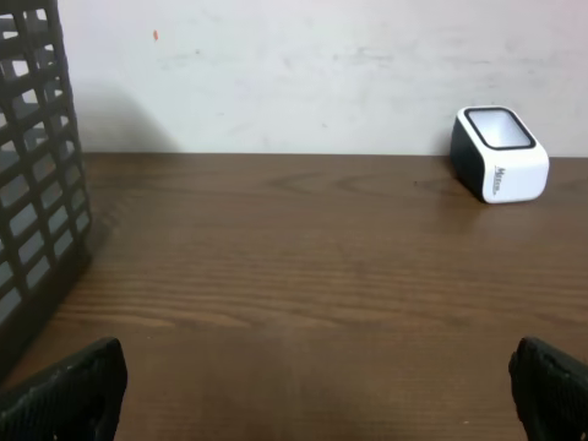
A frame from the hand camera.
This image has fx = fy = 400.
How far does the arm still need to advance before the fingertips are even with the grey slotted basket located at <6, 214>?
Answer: 16.0 centimeters
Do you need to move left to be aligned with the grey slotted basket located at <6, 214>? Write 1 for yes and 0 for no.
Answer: 1
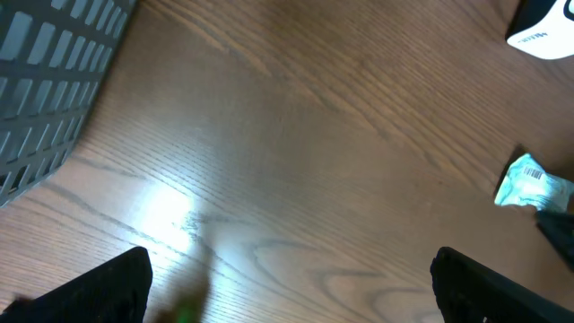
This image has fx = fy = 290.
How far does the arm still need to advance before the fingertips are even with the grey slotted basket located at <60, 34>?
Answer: 13.7 centimeters
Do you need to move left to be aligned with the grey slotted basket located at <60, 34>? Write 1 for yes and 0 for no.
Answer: 1
